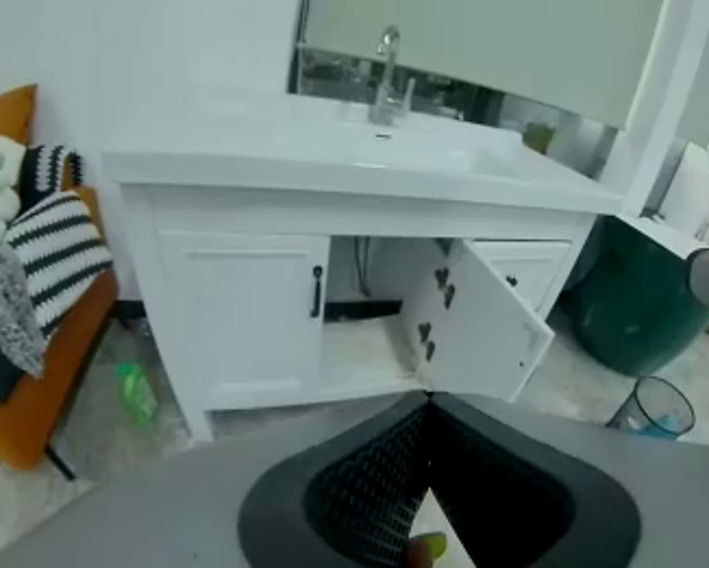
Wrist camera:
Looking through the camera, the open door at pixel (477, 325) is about 61.0 cm away.
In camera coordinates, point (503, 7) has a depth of 82.2 cm.
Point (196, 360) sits 71.4 cm from the camera.
